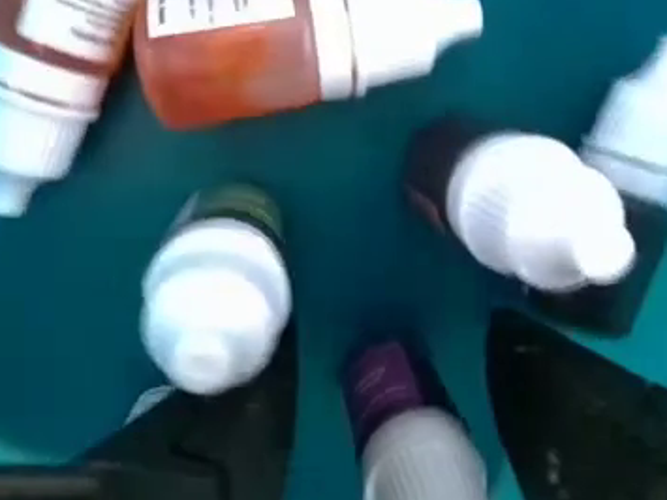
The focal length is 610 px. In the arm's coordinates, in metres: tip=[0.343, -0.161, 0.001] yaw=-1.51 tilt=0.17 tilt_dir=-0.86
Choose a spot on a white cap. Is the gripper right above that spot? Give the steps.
White cap: pixel (217, 294)
Going straight down, the gripper lands at: (386, 326)
Offset right in the image ≈ -0.028 m
Offset up in the image ≈ 0.022 m
Image right, in the arm's axes = (cos(yaw), sin(yaw)) = (cos(-1.51), sin(-1.51)) = (0.061, -0.998)
Image up, in the arm's axes = (-sin(yaw), cos(yaw)) = (0.998, 0.061)
Move = offset right × image right + offset up × image up = -0.028 × (0.061, -0.998) + 0.022 × (0.998, 0.061) = (0.020, 0.029) m
New position = tip + move = (0.343, -0.161) + (0.020, 0.029) = (0.363, -0.132) m
Distance to move = √(0.020² + 0.029²) = 0.035 m
Lined up (within 0.02 m)? 0.035 ≥ 0.02, so no
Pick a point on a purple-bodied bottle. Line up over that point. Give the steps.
Purple-bodied bottle: pixel (404, 429)
Going straight down, the gripper lands at: (386, 326)
Offset right in the image ≈ -0.004 m
Offset up in the image ≈ -0.002 m
Image right, in the arm's axes = (cos(yaw), sin(yaw)) = (cos(-1.51), sin(-1.51)) = (0.061, -0.998)
Image up, in the arm's axes = (-sin(yaw), cos(yaw)) = (0.998, 0.061)
Move = offset right × image right + offset up × image up = -0.004 × (0.061, -0.998) + (-0.002) × (0.998, 0.061) = (-0.002, 0.004) m
New position = tip + move = (0.343, -0.161) + (-0.002, 0.004) = (0.341, -0.157) m
Distance to move = √((-0.002)² + 0.004²) = 0.004 m
Lined up before the move (within 0.02 m)? 0.004 < 0.02, so yes
